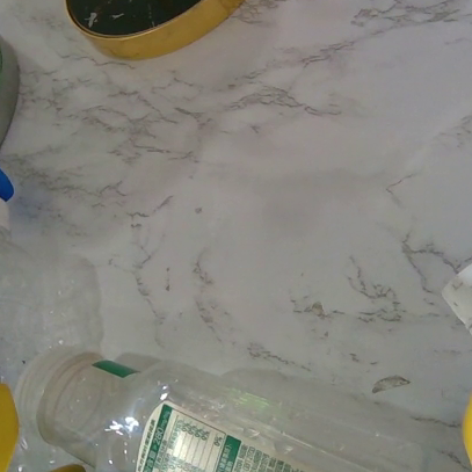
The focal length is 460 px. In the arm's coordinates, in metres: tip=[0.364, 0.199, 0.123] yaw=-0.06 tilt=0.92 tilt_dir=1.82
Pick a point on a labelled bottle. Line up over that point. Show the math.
Labelled bottle: pixel (249, 451)
Where the gripper would land: (303, 421)
Error right in the image ~ -0.017 m
Error up in the image ~ -0.008 m
Image right, in the arm's axes = (cos(yaw), sin(yaw)) = (cos(-0.06), sin(-0.06)) = (0.998, -0.060)
Image up, in the arm's axes = (-sin(yaw), cos(yaw)) = (0.060, 0.998)
Move = error right * image right + error up * image up = -0.017 * (0.998, -0.060) + (-0.008) * (0.060, 0.998) = (-0.017, -0.007) m
Target = tip + move = (0.364, 0.199) + (-0.017, -0.007) = (0.347, 0.192) m
Distance to move = sqrt((-0.017)**2 + (-0.007)**2) = 0.018 m
Lined up before moving (within 0.02 m)? 0.018 < 0.02, so yes
